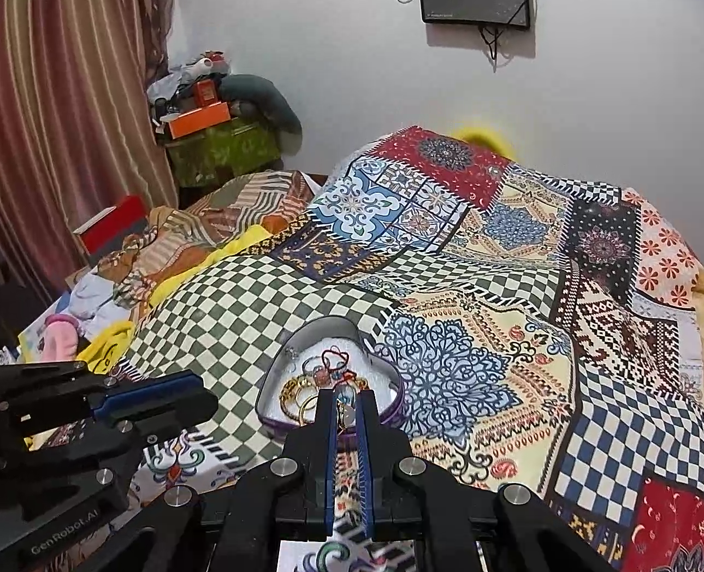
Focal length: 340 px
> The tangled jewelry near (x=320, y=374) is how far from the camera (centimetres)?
23.4 centimetres
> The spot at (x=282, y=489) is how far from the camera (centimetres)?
6.6 centimetres
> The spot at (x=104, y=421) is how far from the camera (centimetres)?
10.7 centimetres
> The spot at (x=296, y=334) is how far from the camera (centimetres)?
25.5 centimetres
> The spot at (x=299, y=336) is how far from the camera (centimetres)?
25.6 centimetres
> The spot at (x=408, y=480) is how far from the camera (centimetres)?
7.0 centimetres
